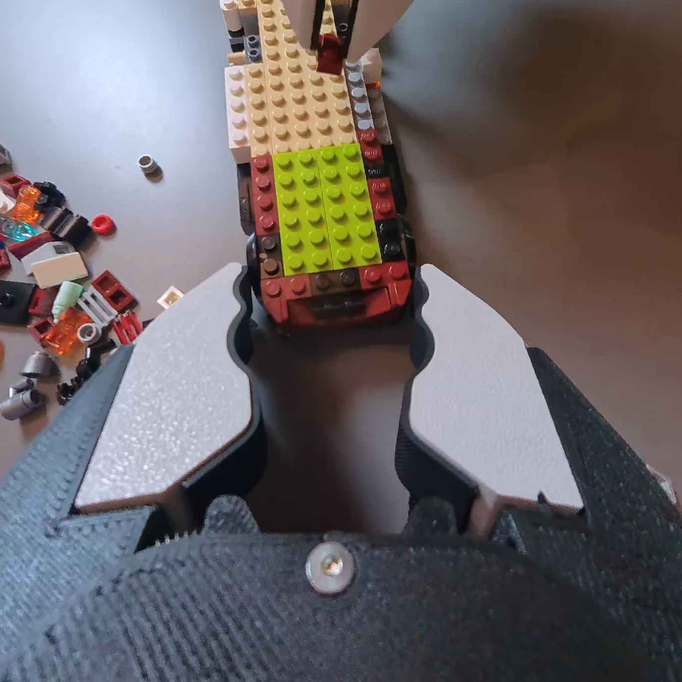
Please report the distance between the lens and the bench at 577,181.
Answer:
It's 159 mm away.
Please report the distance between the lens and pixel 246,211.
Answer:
It's 142 mm away.
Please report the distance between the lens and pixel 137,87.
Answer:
It's 171 mm away.
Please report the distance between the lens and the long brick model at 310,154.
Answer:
It's 135 mm away.
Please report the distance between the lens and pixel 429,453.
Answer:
It's 71 mm away.
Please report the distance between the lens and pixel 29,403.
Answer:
It's 136 mm away.
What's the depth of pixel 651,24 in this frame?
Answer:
It's roughly 176 mm from the lens.
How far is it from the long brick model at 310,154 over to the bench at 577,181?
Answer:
I'd say 111 mm.
